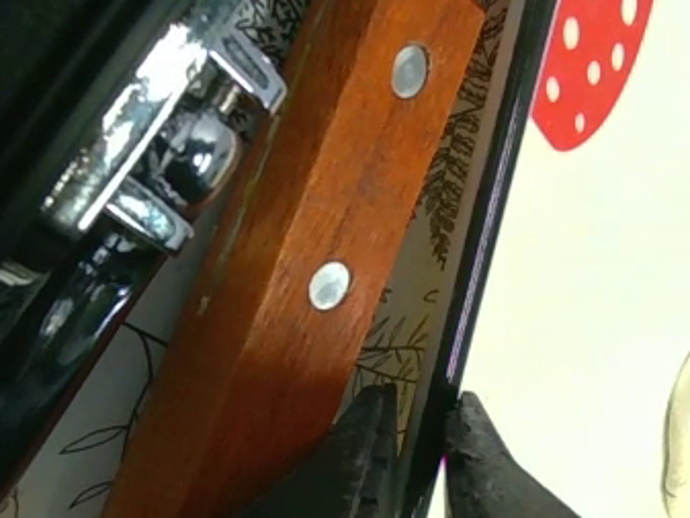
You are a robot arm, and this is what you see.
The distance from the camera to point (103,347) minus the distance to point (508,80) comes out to -2.5 cm.
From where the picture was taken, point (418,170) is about 12.3 cm away.
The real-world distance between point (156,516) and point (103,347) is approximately 2.3 cm.
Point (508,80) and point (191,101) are 6.7 cm apart.
